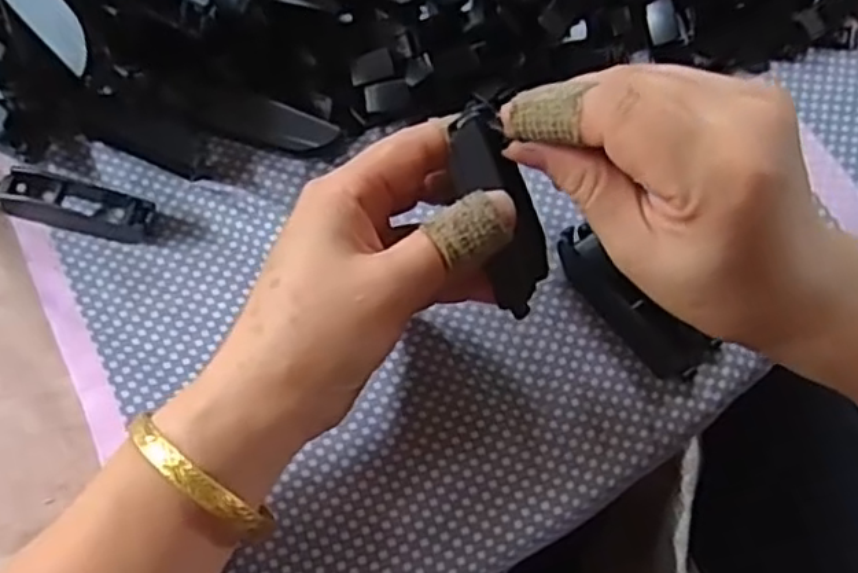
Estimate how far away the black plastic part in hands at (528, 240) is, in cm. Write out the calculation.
Edges: (456, 117), (529, 313)
Physical size ~ 7.2 cm
Size in the image = sqrt((529 - 456)**2 + (313 - 117)**2) = 209 px
Focal length ~ 810 px
Depth = focal length * physical size / size in the image = 810 * 7.2 / 209 = 27.9 cm
